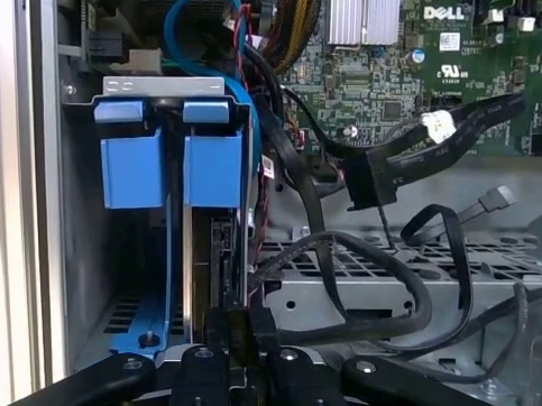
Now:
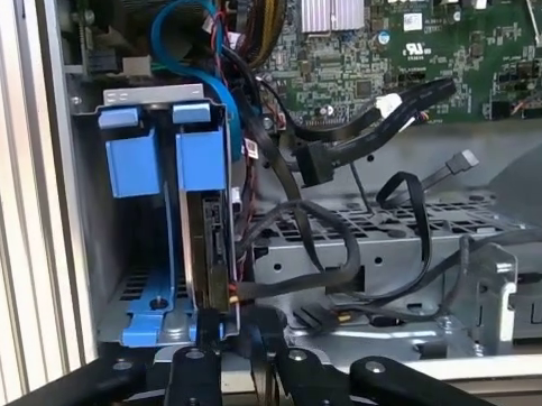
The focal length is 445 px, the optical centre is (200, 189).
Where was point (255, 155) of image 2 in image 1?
[271, 174]
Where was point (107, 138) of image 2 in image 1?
[103, 135]
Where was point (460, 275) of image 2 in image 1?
[517, 331]
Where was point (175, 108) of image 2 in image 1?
[187, 104]
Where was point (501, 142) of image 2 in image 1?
[539, 181]
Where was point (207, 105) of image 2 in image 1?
[225, 104]
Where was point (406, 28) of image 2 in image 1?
[442, 48]
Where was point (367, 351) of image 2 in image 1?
out of view
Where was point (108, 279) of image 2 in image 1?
[91, 307]
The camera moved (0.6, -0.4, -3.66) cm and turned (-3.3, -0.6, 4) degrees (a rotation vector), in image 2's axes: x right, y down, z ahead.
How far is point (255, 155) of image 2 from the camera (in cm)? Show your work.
Match in image 1: (271, 174)
Lens distortion: small
Without the rotation = (271, 174) rotated by (3.3, 0.6, -4) degrees = (274, 143)
Parallax in x = 274 − 255 = 19 px
Pixels from centre = 274 − 200 = 74 px
Depth = (focal length × move right − pixels from centre × move ahead) / parallax = (445 × 0.6 − 74 × (-3.66)) / 19 = (267 − (-270.84)) / 19 = 537.84 / 19 = 28.3 cm
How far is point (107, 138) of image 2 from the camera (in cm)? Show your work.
Match in image 1: (103, 135)
Lens distortion: small
Without the rotation = (103, 135) rotated by (3.3, 0.6, -4) degrees = (103, 116)
Parallax in y = 116 − 138 = -22 px
Pixels from centre = 116 − 189 = -73 px
Depth = (focal length × move down − pixels from centre × move ahead) / parallax = (445 × (-0.4) − (-73) × (-3.66)) / (-22) = (-178 − 267.18) / (-22) = -445.18 / (-22) = 20.2 cm
